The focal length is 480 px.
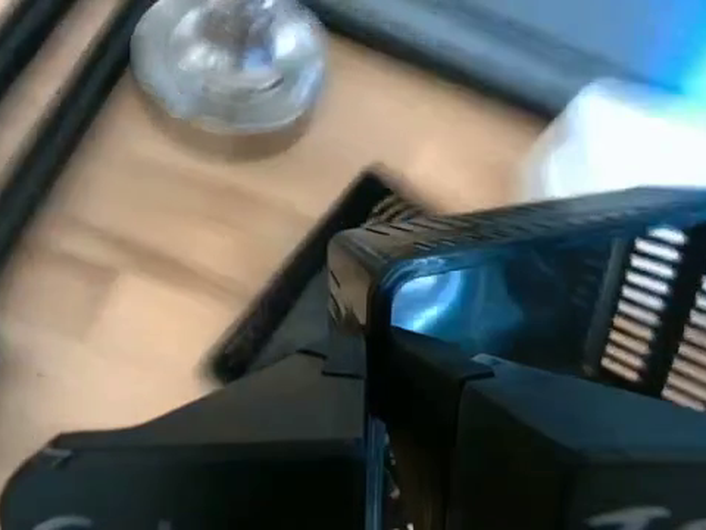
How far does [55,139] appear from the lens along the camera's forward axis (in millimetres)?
314

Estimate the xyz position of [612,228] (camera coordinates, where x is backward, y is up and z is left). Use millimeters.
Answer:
(-120, 9, -63)

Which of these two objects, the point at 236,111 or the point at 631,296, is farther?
the point at 236,111

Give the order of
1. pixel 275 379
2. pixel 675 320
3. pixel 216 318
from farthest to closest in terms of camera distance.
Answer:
pixel 216 318 → pixel 675 320 → pixel 275 379

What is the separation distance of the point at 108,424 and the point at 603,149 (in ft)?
1.252

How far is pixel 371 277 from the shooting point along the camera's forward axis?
3.92 inches

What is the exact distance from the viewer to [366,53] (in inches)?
15.58

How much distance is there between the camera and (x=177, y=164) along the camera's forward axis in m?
0.337

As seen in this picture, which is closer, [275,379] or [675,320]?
[275,379]

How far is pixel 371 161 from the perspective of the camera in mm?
366

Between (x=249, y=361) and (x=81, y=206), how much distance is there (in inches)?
6.27

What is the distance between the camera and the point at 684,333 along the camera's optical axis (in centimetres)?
17.2

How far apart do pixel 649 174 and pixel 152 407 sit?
377 mm

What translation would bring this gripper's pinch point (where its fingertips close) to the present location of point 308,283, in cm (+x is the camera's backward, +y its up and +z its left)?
(-21.2, 0.8, 3.4)

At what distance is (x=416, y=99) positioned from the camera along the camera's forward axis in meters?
0.393

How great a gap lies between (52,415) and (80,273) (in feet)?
0.299

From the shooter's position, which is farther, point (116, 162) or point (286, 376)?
point (116, 162)

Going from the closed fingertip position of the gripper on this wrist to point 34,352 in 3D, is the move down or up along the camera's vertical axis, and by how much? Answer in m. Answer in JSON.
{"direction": "down", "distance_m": 0.035}

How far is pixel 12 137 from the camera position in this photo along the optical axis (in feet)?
1.010

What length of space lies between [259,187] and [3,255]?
171 millimetres

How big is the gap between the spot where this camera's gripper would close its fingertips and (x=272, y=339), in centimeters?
20.5

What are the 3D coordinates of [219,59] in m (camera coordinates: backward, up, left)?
(-0.326, 0.143, 0.093)

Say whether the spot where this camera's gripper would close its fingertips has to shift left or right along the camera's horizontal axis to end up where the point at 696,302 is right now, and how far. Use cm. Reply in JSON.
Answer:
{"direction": "right", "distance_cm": 11.4}

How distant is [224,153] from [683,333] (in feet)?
0.953

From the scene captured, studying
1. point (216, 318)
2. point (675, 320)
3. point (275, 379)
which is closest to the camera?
point (275, 379)

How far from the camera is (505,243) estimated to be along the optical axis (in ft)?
0.359

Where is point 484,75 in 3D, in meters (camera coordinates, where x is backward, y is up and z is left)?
(-0.400, 0.156, -0.108)
